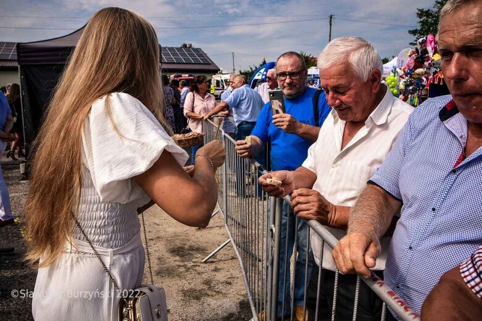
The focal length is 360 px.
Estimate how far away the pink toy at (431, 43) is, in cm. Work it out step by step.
Endpoints: (431, 33), (431, 56)
Actual span ≈ 35.8 cm
Apparent span = 56 - 33 = 23 px
Distance = focal length * actual span / apparent span = 360 * 35.8 / 23 = 560.3 cm
